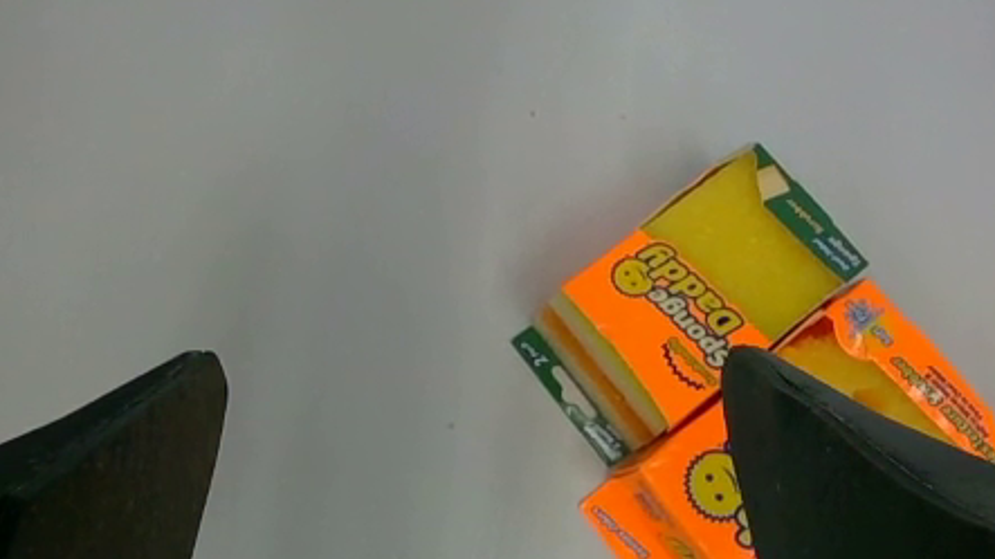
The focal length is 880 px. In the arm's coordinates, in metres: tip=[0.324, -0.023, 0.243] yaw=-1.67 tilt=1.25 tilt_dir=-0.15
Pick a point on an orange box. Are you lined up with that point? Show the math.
Orange box: pixel (861, 346)
Spot straight below the gripper: (402, 506)
Gap right in the image ≈ 0.184 m
Gap up in the image ≈ 0.061 m
Image right, in the arm's axes = (cos(yaw), sin(yaw)) = (cos(-1.67), sin(-1.67)) = (-0.099, -0.995)
Image up, in the arm's axes = (-sin(yaw), cos(yaw)) = (0.995, -0.099)
Move = gap right × image right + gap up × image up = 0.184 × (-0.099, -0.995) + 0.061 × (0.995, -0.099) = (0.042, -0.189) m
Target = tip + move = (0.324, -0.023) + (0.042, -0.189) = (0.366, -0.212) m
Length of the move = √(0.042² + (-0.189)²) = 0.194 m
Lined up (within 0.02 m)? 0.194 ≥ 0.02, so no
